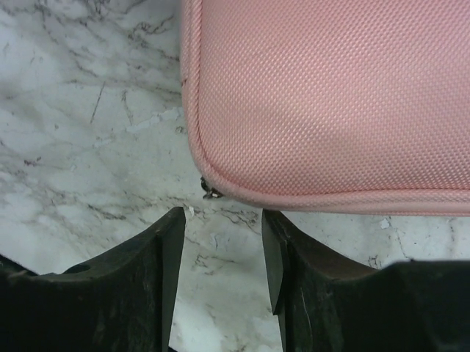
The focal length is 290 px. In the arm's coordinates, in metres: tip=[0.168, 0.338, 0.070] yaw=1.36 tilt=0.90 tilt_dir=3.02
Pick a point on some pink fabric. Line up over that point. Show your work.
Pink fabric: pixel (325, 105)
Going straight down, the gripper lands at: (234, 204)
Offset right in the image ≈ 0.042 m
Offset up in the image ≈ 0.042 m
Image right, in the arm's axes = (cos(yaw), sin(yaw)) = (cos(1.36), sin(1.36)) = (0.209, 0.978)
Image up, in the arm's axes = (-sin(yaw), cos(yaw)) = (-0.978, 0.209)
Move = offset right · image right + offset up · image up = 0.042 · (0.209, 0.978) + 0.042 · (-0.978, 0.209) = (-0.032, 0.050) m
Goal = tip + move = (0.168, 0.338) + (-0.032, 0.050) = (0.136, 0.388) m
Length of the move = √((-0.032)² + 0.050²) = 0.059 m
Already lined up (within 0.02 m)? 0.059 ≥ 0.02, so no
